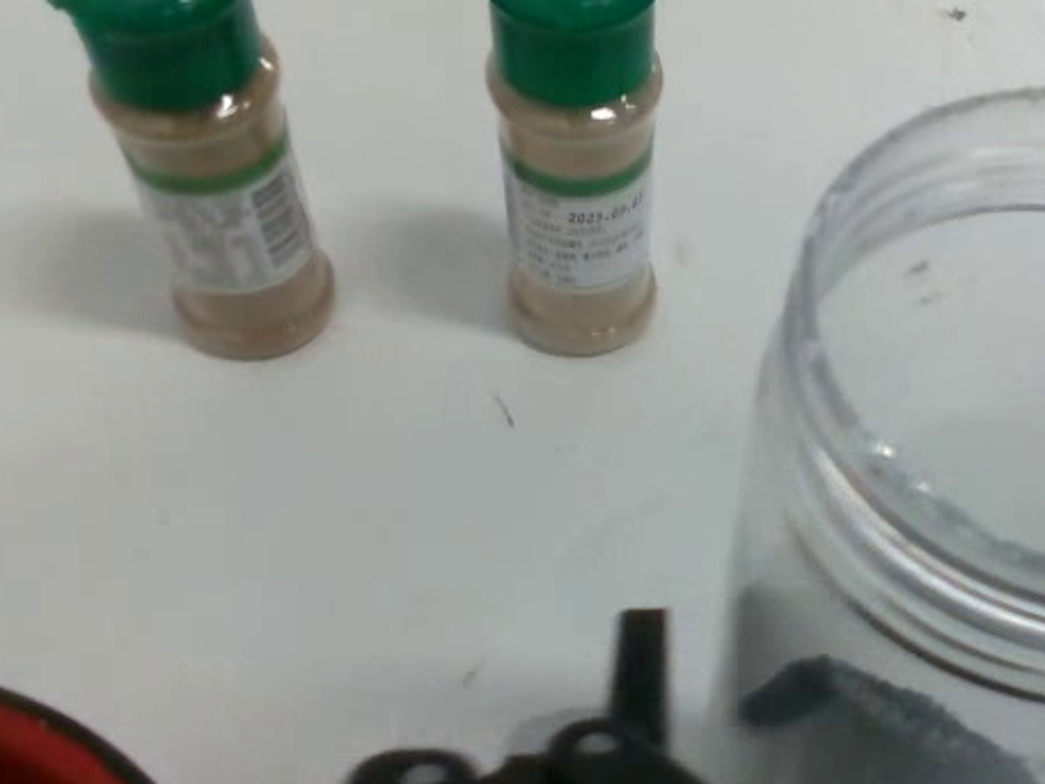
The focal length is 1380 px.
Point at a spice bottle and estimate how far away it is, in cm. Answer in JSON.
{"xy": [184, 72], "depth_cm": 27.1}
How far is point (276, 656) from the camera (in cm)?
29.8
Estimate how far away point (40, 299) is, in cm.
34.6
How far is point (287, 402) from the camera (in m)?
0.334
